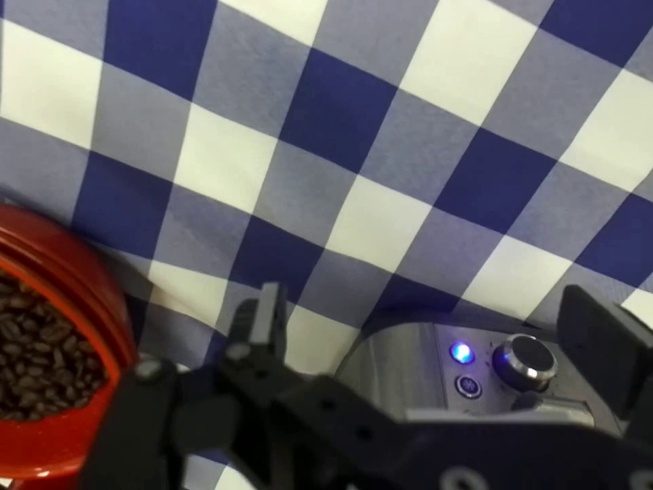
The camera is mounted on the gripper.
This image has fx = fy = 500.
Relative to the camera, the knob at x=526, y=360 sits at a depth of 215 millimetres.
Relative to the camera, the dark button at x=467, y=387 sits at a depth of 212 millimetres.
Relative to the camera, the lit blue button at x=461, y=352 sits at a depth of 228 millimetres.
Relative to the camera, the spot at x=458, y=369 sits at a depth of 219 millimetres.
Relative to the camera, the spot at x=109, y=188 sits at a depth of 239 millimetres.
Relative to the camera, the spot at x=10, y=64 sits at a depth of 213 millimetres.
